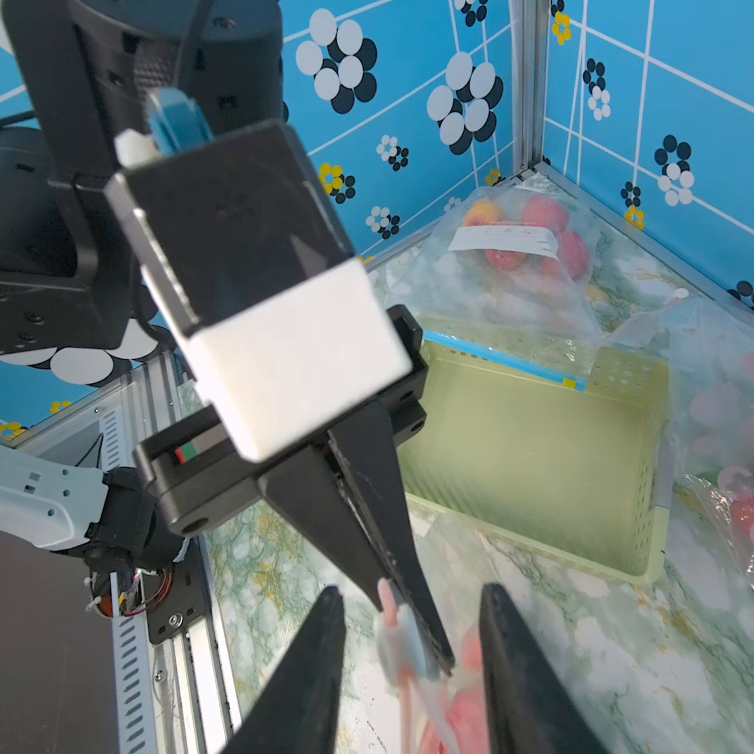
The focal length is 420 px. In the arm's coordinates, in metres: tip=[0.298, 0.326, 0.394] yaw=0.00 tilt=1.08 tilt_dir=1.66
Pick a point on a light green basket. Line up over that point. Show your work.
Light green basket: at (533, 457)
Spot straight below the gripper: (420, 625)
Gap right in the picture ~ 0.093 m
Gap up in the picture ~ 0.191 m
Picture right, in the arm's axes = (cos(yaw), sin(yaw)) = (cos(0.00), sin(0.00)) = (1.000, 0.000)
Picture up, in the arm's axes = (-sin(yaw), cos(yaw)) = (0.000, 1.000)
Move = gap right * picture right + gap up * picture up = 0.093 * (1.000, 0.000) + 0.191 * (0.000, 1.000) = (0.093, 0.191) m
Goal = tip + move = (0.298, 0.326) + (0.093, 0.191) = (0.391, 0.517) m
Length of the move = sqrt(0.093**2 + 0.191**2) = 0.212 m
Already lined up (within 0.02 m)? 0.212 >= 0.02, so no
